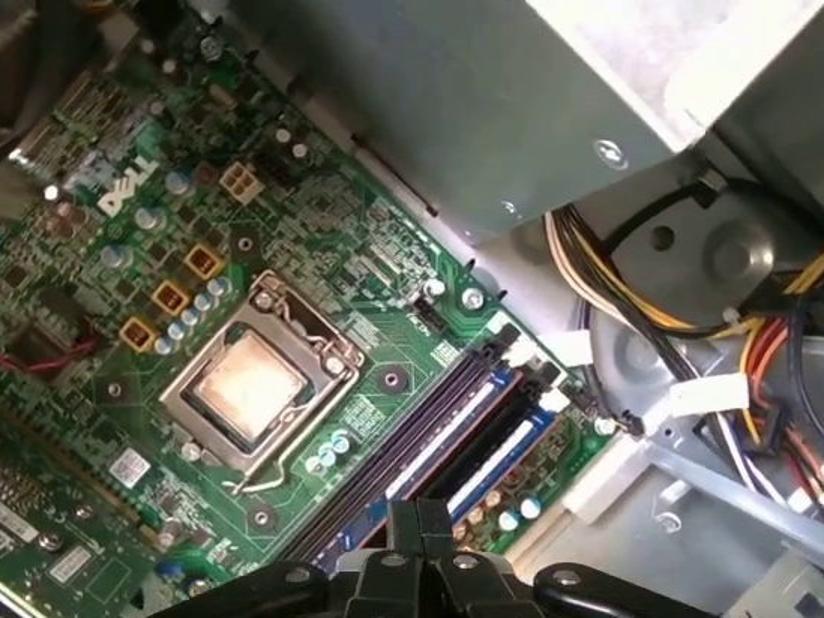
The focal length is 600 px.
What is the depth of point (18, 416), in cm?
22.7
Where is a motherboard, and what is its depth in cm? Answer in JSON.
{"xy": [210, 353], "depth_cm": 22.1}
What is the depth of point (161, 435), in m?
0.229
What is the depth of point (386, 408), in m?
0.230
